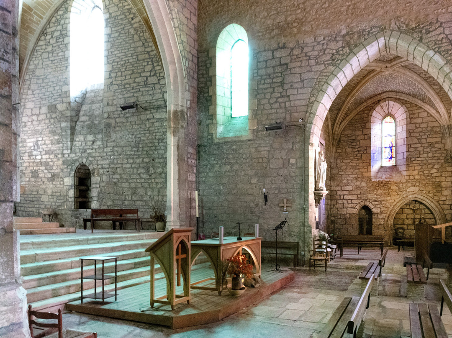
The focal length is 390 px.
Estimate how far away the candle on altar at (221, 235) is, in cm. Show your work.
Edge pixels: (221, 226), (221, 243)
Real size: about 24.9 cm
Apparent size = 243 - 226 = 17 px
Distance from the camera = focal length * real size / apparent size = 390 * 24.9 / 17 = 571.2 cm
